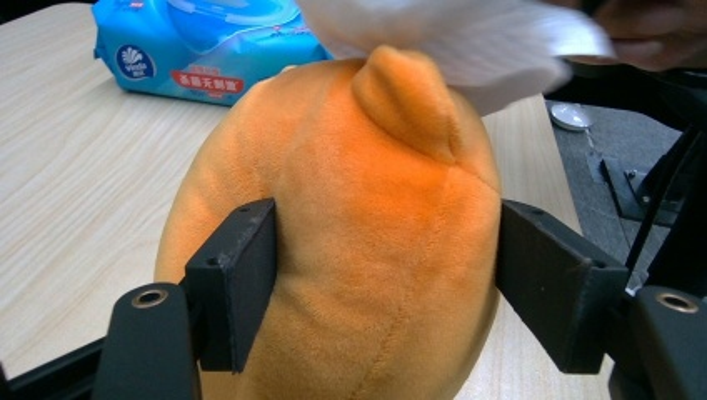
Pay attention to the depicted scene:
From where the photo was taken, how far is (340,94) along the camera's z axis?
0.292 feet

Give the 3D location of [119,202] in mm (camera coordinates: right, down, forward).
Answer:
(-147, 1, 226)

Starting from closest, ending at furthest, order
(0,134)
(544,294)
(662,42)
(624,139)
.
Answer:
1. (544,294)
2. (662,42)
3. (0,134)
4. (624,139)

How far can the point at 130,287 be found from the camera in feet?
0.604

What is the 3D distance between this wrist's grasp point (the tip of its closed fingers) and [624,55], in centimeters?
13.9

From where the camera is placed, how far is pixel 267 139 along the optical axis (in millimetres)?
96

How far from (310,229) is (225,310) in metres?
0.027

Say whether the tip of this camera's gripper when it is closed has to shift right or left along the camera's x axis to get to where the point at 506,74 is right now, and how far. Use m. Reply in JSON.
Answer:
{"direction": "right", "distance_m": 0.031}

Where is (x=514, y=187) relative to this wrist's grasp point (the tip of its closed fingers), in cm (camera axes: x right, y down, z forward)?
(10.1, -1.6, 13.6)

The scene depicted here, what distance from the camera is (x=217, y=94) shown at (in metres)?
0.292

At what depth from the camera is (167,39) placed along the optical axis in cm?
27.1

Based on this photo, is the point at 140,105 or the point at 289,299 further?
the point at 140,105

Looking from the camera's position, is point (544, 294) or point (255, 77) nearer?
point (544, 294)

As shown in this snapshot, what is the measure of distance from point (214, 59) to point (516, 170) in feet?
0.784

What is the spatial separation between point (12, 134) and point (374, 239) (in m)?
0.330

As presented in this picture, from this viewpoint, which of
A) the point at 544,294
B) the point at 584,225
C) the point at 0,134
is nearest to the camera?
the point at 544,294

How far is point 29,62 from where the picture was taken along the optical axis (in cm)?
35.2

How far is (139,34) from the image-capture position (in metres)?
0.273

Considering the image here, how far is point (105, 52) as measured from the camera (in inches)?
11.40

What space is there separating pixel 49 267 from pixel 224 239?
182mm

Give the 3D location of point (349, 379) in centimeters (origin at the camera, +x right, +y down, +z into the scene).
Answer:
(-0.1, 3.7, 7.5)

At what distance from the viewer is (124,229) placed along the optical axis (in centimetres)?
21.1

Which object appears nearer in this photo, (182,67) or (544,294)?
(544,294)

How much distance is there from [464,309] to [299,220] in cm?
4.2

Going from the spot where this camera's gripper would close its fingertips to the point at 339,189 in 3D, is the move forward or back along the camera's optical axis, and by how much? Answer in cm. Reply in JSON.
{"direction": "back", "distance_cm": 3.3}

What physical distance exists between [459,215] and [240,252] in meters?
0.045

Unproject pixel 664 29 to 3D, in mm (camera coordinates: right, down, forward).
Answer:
(127, -70, 147)
